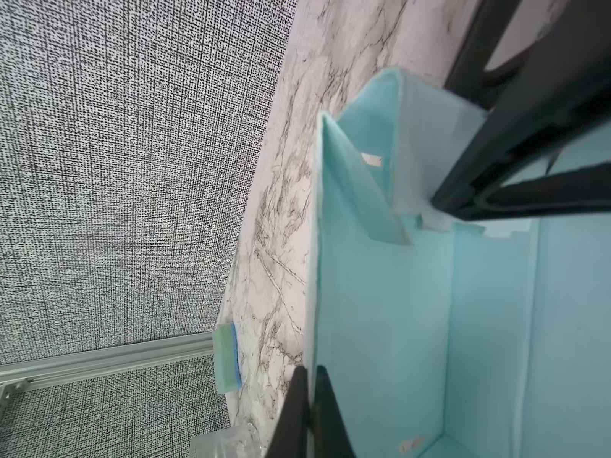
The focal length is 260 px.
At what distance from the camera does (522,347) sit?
11.9cm

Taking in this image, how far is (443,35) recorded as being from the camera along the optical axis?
169 millimetres

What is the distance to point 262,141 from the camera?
0.42m

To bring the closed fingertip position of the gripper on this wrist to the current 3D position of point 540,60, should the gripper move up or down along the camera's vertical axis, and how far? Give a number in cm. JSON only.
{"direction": "up", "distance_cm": 8.3}

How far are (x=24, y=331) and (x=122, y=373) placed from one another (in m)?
0.20

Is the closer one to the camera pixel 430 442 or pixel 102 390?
pixel 430 442

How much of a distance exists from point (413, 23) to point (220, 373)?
1.745 feet

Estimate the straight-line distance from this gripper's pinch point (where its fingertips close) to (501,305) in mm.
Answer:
105

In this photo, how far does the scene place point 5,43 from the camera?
0.959ft

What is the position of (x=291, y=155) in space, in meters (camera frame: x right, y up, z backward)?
(-0.017, 0.088, -0.334)

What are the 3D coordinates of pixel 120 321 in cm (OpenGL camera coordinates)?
(-40.4, -19.1, -56.0)

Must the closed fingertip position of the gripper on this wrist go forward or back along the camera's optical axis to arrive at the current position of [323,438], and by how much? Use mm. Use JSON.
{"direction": "back", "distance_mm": 32}

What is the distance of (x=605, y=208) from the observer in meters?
0.06

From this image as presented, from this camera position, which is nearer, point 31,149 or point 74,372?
point 31,149

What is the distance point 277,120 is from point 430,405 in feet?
1.15

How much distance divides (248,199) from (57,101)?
272 mm

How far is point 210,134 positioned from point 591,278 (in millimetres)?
456

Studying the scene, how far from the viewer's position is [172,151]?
0.42m

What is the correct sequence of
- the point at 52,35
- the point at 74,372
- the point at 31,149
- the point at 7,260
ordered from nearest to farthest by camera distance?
the point at 52,35 < the point at 31,149 < the point at 7,260 < the point at 74,372

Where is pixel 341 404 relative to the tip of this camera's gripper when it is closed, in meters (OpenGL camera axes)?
(0.016, -0.019, -0.019)

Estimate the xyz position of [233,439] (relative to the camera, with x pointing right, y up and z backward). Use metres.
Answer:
(-0.111, -0.303, -0.387)

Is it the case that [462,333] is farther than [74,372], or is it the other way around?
[74,372]

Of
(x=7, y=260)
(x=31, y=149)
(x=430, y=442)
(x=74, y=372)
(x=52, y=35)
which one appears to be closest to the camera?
(x=430, y=442)

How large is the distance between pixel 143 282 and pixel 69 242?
14.4cm

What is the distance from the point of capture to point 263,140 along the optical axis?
1.365 feet

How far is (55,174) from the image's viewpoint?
373 mm

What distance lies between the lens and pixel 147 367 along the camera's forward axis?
0.61m
